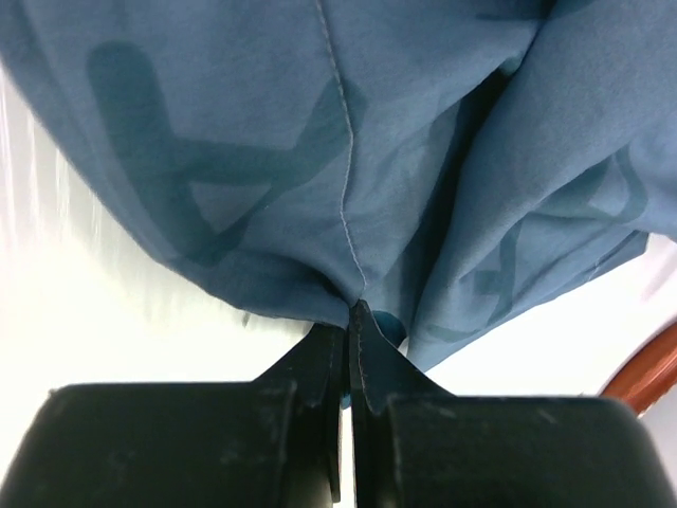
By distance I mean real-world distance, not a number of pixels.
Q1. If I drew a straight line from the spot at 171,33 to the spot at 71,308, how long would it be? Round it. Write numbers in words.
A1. Seven centimetres

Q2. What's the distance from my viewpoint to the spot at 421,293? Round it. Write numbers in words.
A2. Sixteen centimetres

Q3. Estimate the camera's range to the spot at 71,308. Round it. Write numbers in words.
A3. Ten centimetres

